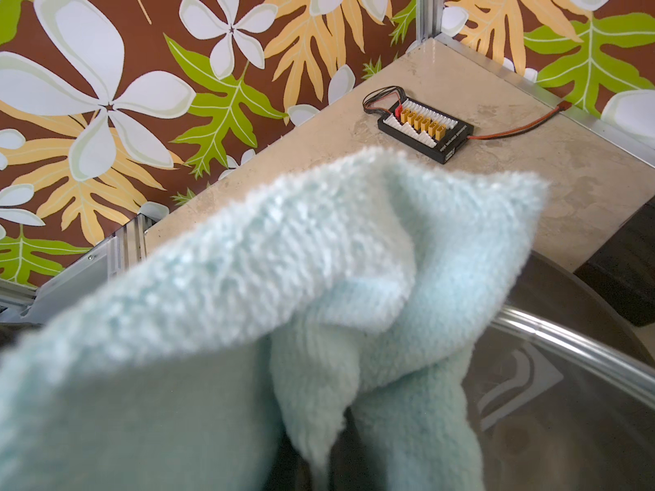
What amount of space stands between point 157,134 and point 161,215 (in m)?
0.19

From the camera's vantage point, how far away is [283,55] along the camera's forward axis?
51.2cm

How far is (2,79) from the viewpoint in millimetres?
349

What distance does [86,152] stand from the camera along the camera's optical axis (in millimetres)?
458

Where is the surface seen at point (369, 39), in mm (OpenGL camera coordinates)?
(85, 398, -572)

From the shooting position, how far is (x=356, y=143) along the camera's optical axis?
0.50 m

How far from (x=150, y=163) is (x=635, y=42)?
0.74 meters

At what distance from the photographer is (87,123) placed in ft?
1.41

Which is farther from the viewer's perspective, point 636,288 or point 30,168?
point 30,168

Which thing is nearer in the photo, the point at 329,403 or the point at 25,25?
the point at 329,403

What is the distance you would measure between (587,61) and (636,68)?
0.06 metres

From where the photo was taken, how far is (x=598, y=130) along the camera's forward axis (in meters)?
0.40

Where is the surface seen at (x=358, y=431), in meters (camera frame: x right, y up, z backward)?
(0.008, -0.048, -0.077)

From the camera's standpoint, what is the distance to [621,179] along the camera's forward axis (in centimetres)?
35.5

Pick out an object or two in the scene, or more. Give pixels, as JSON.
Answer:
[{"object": "small light blue fluffy cloth", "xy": [308, 298]}]

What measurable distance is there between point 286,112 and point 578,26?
18.73 inches

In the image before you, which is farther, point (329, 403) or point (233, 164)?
point (233, 164)

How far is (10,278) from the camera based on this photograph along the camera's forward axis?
0.54 m
